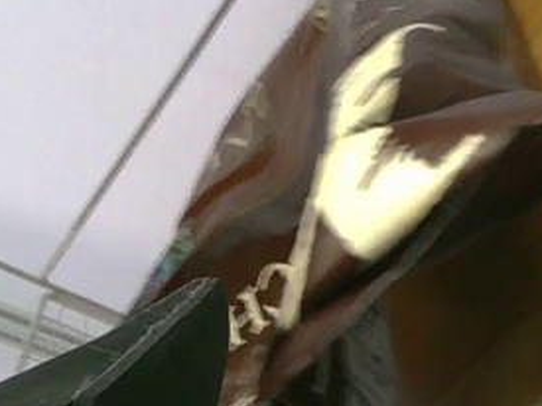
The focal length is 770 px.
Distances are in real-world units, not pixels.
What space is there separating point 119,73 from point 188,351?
1.889ft

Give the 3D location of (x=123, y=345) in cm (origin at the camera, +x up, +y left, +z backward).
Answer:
(-2.1, 2.1, -11.5)

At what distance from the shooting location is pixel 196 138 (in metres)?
0.717

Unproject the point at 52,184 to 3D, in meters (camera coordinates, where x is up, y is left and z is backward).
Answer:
(0.017, 0.200, -0.764)

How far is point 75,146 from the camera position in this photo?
73.3 cm

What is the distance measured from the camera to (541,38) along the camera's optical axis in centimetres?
22.4

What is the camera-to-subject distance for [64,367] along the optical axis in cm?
10.8

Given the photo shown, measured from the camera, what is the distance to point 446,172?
0.370 feet

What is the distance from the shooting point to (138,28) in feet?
2.133

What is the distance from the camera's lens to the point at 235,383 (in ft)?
0.491

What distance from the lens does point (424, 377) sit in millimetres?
197

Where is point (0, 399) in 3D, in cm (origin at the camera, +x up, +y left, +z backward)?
(-2.3, 3.1, -9.7)

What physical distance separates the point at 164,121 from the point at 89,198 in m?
0.120

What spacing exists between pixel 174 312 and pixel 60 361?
25 millimetres

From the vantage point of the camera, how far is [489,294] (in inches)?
7.43
